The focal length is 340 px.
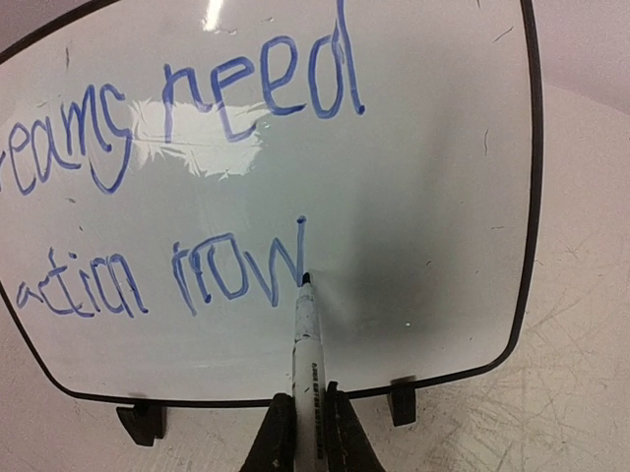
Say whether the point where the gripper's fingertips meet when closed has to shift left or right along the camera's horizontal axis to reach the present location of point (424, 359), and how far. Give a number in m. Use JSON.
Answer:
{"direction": "right", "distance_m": 0.057}

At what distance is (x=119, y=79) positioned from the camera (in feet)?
0.353

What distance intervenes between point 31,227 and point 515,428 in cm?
30.1

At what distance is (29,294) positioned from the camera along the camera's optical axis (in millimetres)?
146

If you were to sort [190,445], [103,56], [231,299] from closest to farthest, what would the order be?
1. [103,56]
2. [231,299]
3. [190,445]

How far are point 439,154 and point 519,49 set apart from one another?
0.057 meters

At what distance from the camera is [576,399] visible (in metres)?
0.166

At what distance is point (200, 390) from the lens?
16.7cm

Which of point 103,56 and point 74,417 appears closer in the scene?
point 103,56

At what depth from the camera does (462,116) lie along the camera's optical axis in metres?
0.114

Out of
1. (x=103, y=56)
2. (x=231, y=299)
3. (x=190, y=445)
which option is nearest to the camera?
(x=103, y=56)

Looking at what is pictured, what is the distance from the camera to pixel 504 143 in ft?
0.383

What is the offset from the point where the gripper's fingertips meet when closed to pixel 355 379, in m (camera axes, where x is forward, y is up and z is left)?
(0.067, -0.021, -0.022)

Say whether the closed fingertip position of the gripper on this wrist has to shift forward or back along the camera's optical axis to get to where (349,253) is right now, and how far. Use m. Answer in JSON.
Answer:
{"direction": "forward", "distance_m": 0.041}

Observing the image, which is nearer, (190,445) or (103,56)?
(103,56)

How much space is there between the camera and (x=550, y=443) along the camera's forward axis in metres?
0.154

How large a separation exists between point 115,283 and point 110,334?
3.5 centimetres

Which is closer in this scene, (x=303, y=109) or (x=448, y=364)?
(x=303, y=109)

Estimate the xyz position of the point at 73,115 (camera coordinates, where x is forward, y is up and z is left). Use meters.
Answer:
(0.112, 0.050, 0.097)

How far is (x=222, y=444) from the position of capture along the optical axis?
18.0 centimetres

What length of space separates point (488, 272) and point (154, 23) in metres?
0.173

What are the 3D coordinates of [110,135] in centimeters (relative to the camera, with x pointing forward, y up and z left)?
(11.6, 4.1, 7.8)

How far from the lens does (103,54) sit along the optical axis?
103 mm

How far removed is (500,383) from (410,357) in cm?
8.7

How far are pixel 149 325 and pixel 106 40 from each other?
130 millimetres

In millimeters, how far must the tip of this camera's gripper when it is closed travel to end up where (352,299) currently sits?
57

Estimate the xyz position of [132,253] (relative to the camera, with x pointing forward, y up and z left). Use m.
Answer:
(0.135, -0.007, 0.077)
